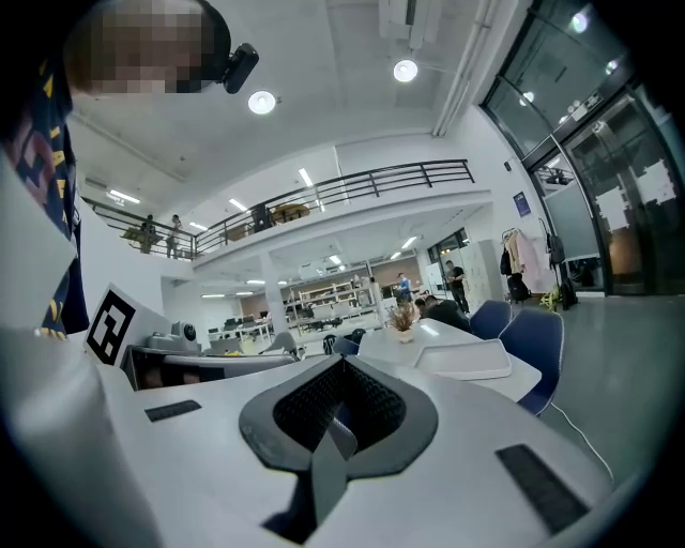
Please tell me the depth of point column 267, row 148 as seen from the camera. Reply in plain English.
The distance between the lens and point column 267, row 148 is 323.9 centimetres.
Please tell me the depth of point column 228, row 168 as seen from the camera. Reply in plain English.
The distance between the lens and point column 228, row 168 is 332.2 centimetres.
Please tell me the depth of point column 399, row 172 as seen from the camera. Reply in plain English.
The distance between the lens and point column 399, row 172 is 321.3 centimetres.
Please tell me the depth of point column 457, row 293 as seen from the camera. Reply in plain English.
The distance between the lens and point column 457, row 293 is 356.5 centimetres.
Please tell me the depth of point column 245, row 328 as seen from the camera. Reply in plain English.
The distance between the lens and point column 245, row 328 is 615.4 centimetres.
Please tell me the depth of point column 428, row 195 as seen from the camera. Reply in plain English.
The distance between the lens and point column 428, row 195 is 285.4 centimetres.
